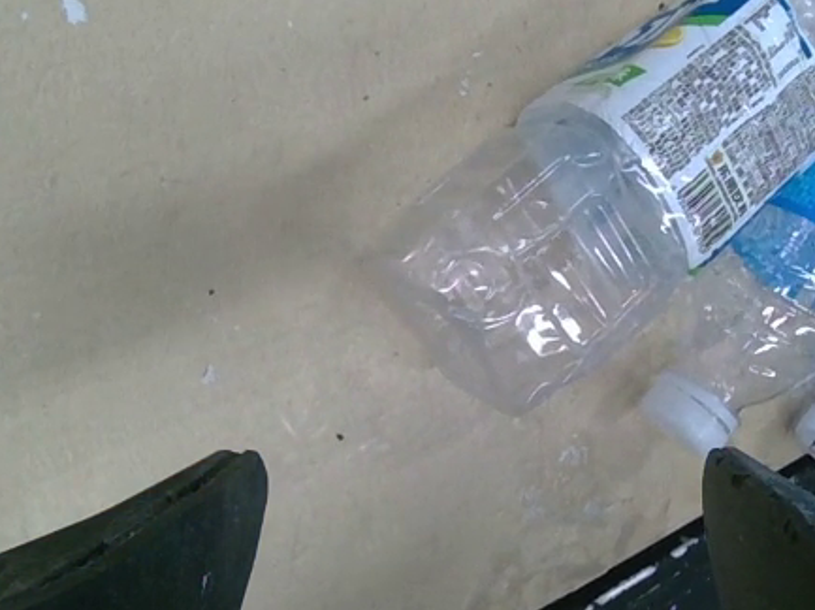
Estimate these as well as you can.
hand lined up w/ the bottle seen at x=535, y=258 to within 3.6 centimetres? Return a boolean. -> true
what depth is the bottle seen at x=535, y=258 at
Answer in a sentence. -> The camera sees the bottle seen at x=535, y=258 at a depth of 21.8 centimetres.
